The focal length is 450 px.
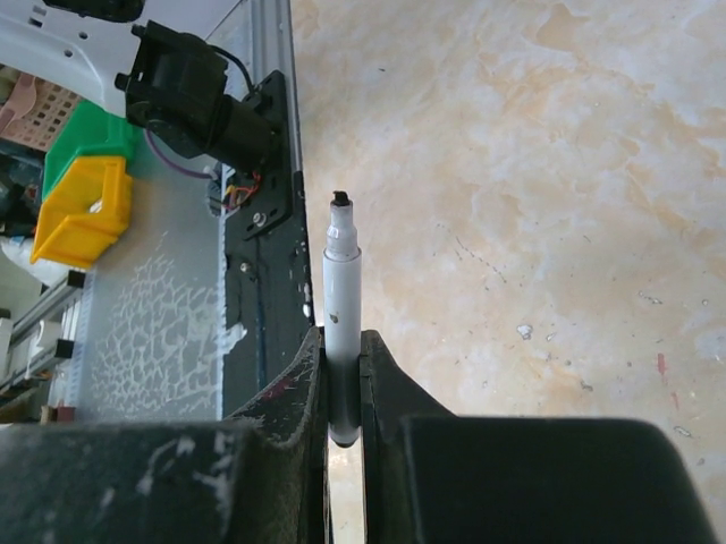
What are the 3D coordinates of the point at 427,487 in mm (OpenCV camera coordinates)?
(5, 15, 31)

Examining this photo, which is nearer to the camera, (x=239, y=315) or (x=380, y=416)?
(x=380, y=416)

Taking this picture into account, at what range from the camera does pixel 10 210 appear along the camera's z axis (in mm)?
2730

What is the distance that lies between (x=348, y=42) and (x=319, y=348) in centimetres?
41.1

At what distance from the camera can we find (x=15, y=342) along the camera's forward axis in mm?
859

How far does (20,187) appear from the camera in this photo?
114.33 inches

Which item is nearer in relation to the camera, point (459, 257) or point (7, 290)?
point (459, 257)

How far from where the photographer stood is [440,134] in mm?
334

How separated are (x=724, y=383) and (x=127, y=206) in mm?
735

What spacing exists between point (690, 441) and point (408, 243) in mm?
198

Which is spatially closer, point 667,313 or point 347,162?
point 667,313

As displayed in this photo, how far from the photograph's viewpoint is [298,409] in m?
0.081

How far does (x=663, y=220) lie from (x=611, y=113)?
0.238 ft

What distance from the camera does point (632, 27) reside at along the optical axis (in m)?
0.259

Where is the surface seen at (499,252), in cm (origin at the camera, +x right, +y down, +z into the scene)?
(8.5, -1.5, 27.8)

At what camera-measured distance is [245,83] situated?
560 mm

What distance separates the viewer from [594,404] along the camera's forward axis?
0.728 feet

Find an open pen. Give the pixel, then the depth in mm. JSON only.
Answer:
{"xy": [342, 285], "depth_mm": 106}
